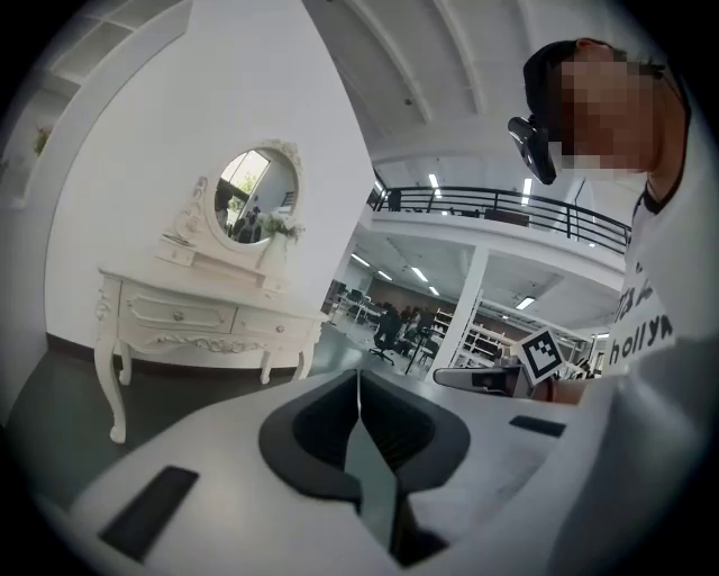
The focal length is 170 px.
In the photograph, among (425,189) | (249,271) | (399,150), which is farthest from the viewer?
(399,150)

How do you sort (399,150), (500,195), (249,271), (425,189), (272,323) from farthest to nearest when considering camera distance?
(399,150) > (425,189) > (500,195) > (249,271) > (272,323)

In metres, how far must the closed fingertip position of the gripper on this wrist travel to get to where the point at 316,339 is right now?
0.907

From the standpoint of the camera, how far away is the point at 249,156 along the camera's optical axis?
0.692 m

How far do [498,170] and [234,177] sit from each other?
18.981 feet

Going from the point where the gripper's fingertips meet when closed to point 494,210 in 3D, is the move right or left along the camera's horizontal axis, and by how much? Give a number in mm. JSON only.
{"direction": "right", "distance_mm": 2513}

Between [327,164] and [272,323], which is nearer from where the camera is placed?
[272,323]

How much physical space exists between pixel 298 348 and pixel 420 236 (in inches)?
118.99

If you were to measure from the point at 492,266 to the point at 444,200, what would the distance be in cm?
173.5

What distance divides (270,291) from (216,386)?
2.612 feet

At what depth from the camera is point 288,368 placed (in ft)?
4.602

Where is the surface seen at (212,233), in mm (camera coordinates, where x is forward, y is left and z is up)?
(686, 744, 288)

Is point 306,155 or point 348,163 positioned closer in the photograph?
point 306,155

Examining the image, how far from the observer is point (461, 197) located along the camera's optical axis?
119.70 inches

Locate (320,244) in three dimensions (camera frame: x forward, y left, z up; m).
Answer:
(1.269, 0.295, 0.349)

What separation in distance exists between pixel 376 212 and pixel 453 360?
3.436 meters

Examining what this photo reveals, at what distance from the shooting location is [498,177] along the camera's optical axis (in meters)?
3.451

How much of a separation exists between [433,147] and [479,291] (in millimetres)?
3876

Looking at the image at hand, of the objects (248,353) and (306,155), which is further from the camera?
(248,353)

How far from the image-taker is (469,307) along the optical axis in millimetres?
2283

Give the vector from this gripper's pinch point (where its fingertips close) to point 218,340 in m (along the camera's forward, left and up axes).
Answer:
(0.416, 0.543, -0.139)

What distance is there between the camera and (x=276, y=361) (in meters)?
1.298

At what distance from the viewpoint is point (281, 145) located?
0.757 metres

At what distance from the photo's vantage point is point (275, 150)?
753 mm

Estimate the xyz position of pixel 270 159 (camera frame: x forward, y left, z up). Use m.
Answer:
(0.779, 0.516, 0.762)

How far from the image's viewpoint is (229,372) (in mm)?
993

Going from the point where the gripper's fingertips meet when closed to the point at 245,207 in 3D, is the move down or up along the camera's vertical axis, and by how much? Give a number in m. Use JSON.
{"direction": "up", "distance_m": 0.511}
